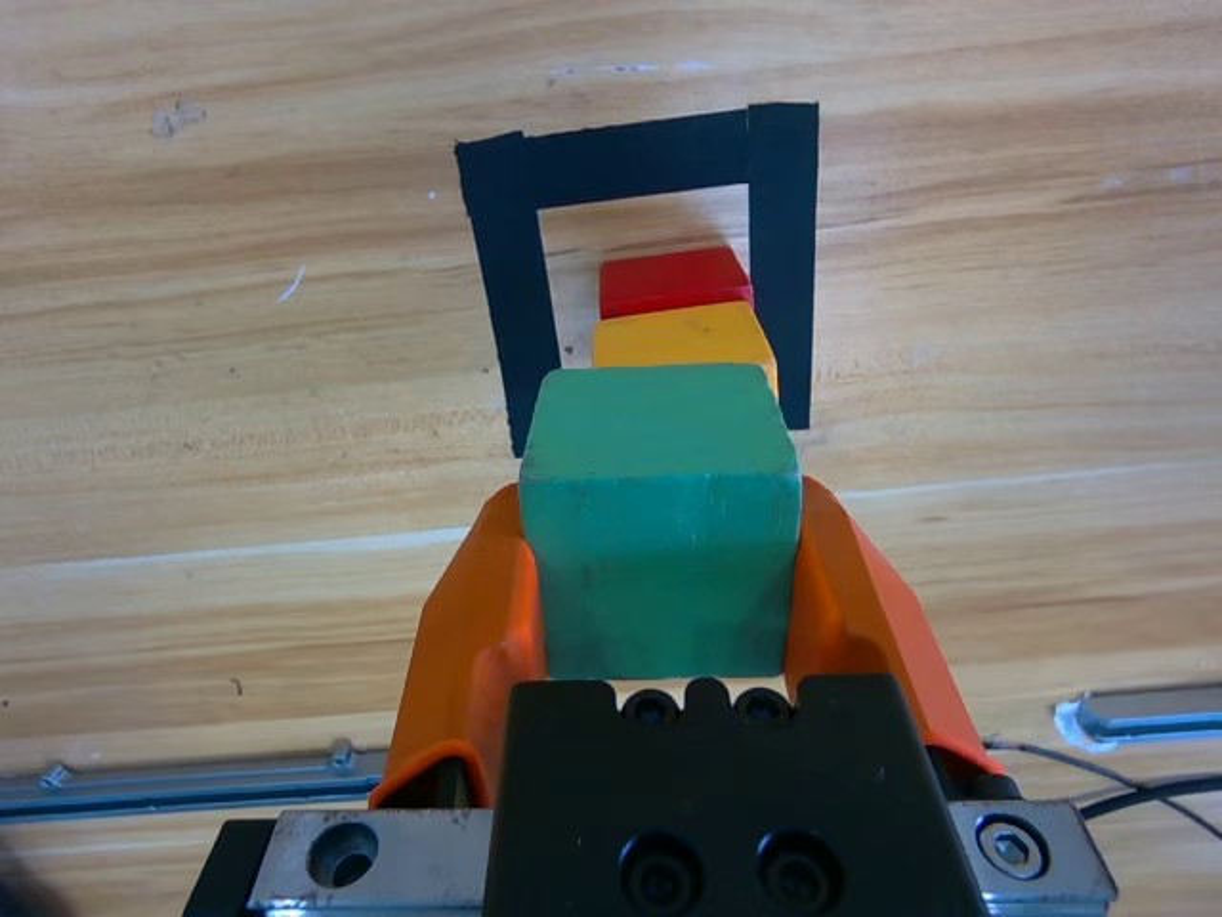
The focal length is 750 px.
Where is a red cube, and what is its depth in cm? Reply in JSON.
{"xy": [707, 276], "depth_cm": 20.4}
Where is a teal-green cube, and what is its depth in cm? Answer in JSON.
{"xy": [659, 486], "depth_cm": 11.0}
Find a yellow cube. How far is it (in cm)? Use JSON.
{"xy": [722, 333], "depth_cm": 17.7}
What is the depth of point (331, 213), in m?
0.22
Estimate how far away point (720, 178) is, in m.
0.22
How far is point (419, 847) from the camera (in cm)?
7.1
